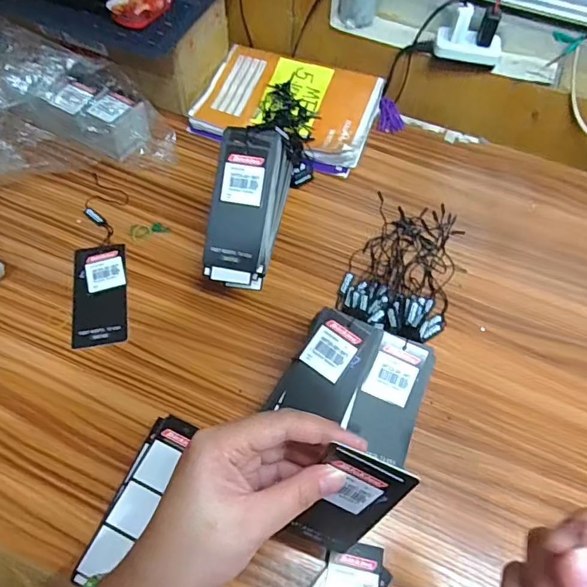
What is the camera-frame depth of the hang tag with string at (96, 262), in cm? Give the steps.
Edges: (97, 196), (97, 346)
True size across the view ≈ 15.0 cm
Apparent size = 346 - 196 = 150 px
Focal length ≈ 470 px
Distance from the camera = focal length × true size / apparent size = 470 × 15.0 / 150 = 47.0 cm
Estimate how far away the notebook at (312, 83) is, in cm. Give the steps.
Edges: (211, 81), (370, 130)
True size across the view ≈ 20.1 cm
Apparent size = √((370 - 211)² + (130 - 81)²) = 166 px
Distance from the camera = focal length × true size / apparent size = 470 × 20.1 / 166 = 56.9 cm
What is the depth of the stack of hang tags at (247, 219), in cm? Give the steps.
Edges: (261, 128), (234, 287)
True size across the view ≈ 15.0 cm
Apparent size = √((261 - 234)² + (287 - 128)²) = 161 px
Distance from the camera = focal length × true size / apparent size = 470 × 15.0 / 161 = 43.8 cm
